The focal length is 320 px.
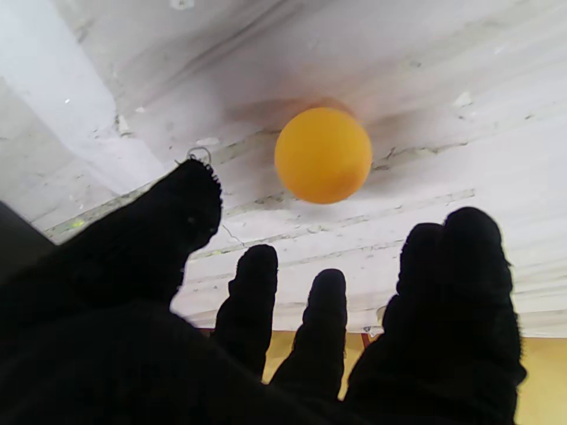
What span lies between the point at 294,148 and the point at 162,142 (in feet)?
0.24

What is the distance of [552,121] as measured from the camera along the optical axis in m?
0.14

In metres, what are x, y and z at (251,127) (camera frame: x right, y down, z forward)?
(-0.015, -0.039, 0.149)

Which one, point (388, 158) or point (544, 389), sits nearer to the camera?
point (388, 158)

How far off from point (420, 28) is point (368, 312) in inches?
14.05

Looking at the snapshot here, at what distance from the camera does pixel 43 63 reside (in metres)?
0.13

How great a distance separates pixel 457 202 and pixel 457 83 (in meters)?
0.09

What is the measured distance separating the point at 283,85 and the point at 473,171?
0.362ft

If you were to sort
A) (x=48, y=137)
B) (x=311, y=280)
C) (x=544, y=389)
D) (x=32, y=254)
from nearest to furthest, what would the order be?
(x=48, y=137), (x=32, y=254), (x=311, y=280), (x=544, y=389)

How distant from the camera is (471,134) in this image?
14.7 cm

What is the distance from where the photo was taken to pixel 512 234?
22.3 centimetres

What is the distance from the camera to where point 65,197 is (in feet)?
0.69

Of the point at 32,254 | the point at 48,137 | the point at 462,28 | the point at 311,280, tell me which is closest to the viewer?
the point at 462,28

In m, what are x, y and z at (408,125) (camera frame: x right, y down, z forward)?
(0.055, -0.039, 0.144)

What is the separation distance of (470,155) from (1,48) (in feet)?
0.67

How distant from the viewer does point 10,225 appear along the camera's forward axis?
22.3 cm

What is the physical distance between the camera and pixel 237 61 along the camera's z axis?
0.399 feet

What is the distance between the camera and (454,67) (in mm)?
120

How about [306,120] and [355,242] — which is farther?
[355,242]

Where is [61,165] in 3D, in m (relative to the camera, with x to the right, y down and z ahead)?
(-0.125, -0.027, 0.181)

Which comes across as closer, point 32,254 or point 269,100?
point 269,100

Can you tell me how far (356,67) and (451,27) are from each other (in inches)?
1.27

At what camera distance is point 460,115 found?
138 mm
